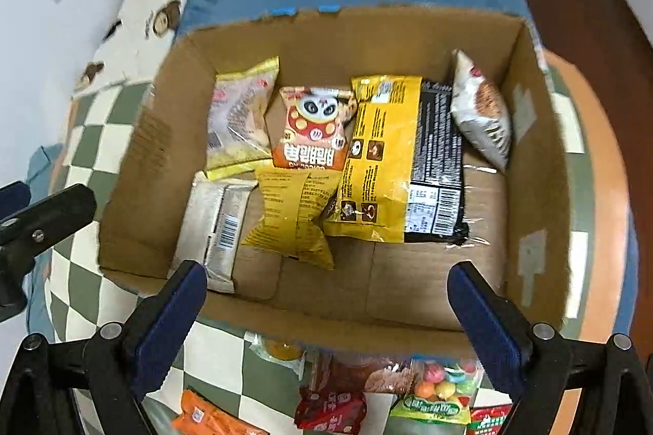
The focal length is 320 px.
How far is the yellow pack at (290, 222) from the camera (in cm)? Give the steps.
Physical size ≈ 7.3 cm
Endpoints: (288, 256), (295, 170)
Size in pixels = √((295 - 288)² + (256 - 170)²) = 86 px
Depth = focal length × physical size / size in pixels = 320 × 7.3 / 86 = 27.2 cm
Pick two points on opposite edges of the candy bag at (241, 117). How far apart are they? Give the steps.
Physical size ≈ 5.6 cm
Endpoints: (208, 115), (264, 119)
Size in pixels = √((264 - 208)² + (119 - 115)²) = 56 px
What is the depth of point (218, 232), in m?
0.28
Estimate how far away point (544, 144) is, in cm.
18.4
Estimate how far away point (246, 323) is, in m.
0.18
